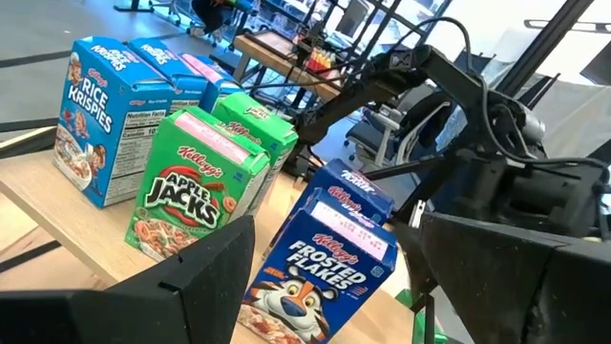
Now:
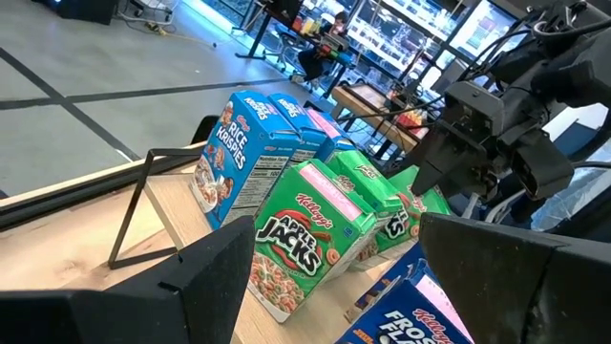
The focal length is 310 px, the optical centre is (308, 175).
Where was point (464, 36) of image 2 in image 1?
out of view
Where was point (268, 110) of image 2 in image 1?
[126, 58]
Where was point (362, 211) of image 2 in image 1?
[250, 152]
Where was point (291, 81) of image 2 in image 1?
[190, 35]
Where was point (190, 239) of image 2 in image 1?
[69, 223]
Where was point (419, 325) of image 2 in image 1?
[320, 248]
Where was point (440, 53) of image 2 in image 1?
out of view
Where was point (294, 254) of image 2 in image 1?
[190, 211]
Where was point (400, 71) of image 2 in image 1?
[305, 14]
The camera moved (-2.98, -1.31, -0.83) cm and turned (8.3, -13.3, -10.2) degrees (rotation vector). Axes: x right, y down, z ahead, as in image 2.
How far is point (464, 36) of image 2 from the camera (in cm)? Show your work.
Same point in image 1: out of view, so can't triangulate
Depth ≈ 419.5 cm
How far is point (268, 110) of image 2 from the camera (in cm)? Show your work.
Same point in image 1: (126, 58)
Lens distortion: small
With the camera's turn undone = (126, 58) rotated by (-8.3, 13.3, 10.2) degrees = (234, 95)
Disparity in x = 234 - 268 = -34 px
Pixels from centre = 234 - 308 = -74 px
Depth = (focal length · move right - pixels from centre · move ahead) / disparity = (310 · (-2.98) - (-74) · (-0.83)) / (-34) = (-923.8 - 61.42) / (-34) = -985.22 / (-34) = 29.0 cm
